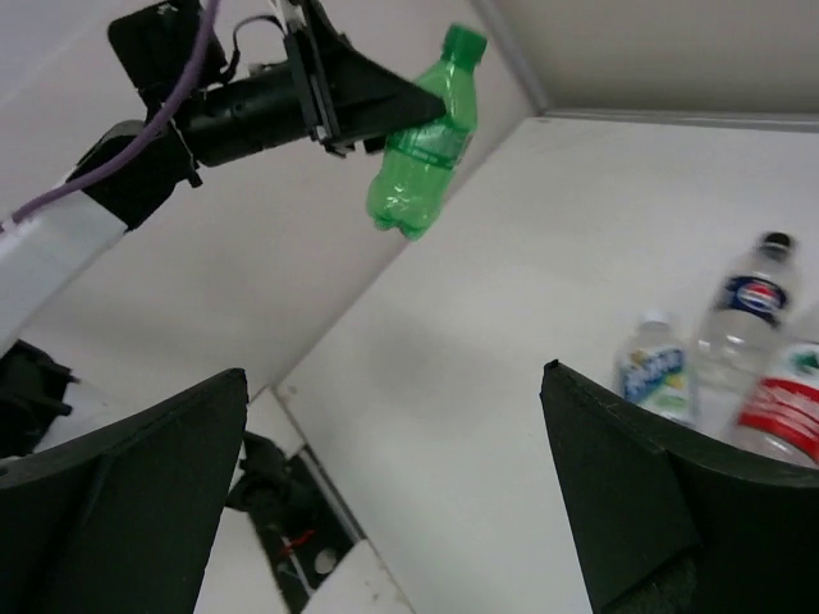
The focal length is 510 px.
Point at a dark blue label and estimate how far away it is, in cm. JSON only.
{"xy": [758, 297], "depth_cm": 44.4}
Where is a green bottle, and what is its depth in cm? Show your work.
Location: (422, 156)
Endpoints: (391, 228), (476, 32)
Span in pixels = √((476 - 391)² + (228 - 32)²) = 214 px
Physical span ≈ 15.2 cm
Distance = focal length × physical span / span in pixels = 510 × 15.2 / 214 = 36.2 cm
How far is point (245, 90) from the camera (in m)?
0.377
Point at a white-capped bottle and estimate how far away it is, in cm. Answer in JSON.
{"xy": [653, 361], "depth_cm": 45.2}
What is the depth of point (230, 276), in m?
0.818
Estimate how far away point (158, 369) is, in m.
0.808
